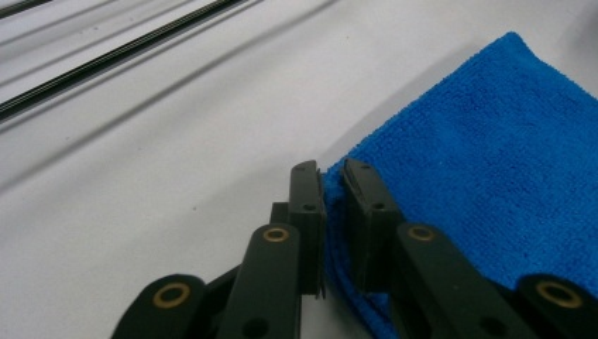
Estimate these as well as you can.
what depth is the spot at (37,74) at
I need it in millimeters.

It's 117 mm away.

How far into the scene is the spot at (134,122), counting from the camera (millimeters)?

116 mm from the camera.

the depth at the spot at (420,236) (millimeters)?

Depth: 63 mm.

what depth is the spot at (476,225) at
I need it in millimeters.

I'd estimate 98 mm.

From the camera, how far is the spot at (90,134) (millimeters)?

Looks like 111 mm.

